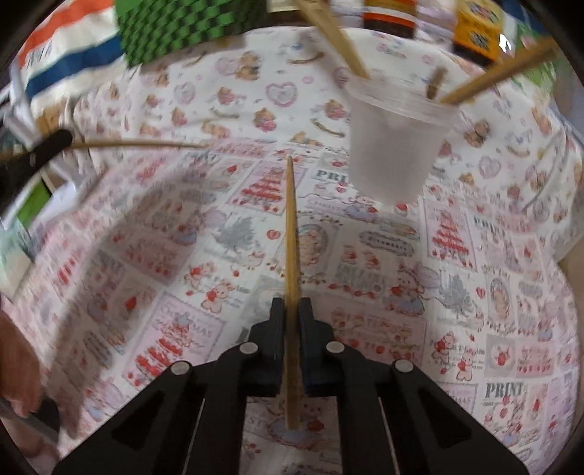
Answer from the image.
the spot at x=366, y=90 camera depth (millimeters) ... 116
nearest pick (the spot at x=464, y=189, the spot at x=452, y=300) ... spot at x=452, y=300
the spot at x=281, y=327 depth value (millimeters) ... 93
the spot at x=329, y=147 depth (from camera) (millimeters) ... 242
